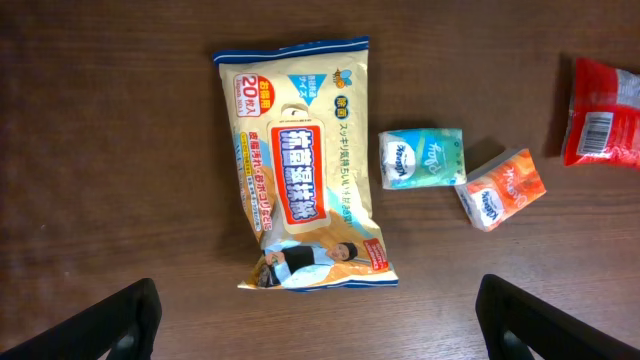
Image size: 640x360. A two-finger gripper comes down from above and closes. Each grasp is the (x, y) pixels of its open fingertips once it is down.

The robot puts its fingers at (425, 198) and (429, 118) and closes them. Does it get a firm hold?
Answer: Yes

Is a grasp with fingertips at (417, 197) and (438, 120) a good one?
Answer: Yes

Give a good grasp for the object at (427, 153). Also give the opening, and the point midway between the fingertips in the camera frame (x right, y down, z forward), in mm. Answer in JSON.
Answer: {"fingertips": [[433, 198], [434, 119]], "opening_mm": 77, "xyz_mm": [112, -22, 317]}

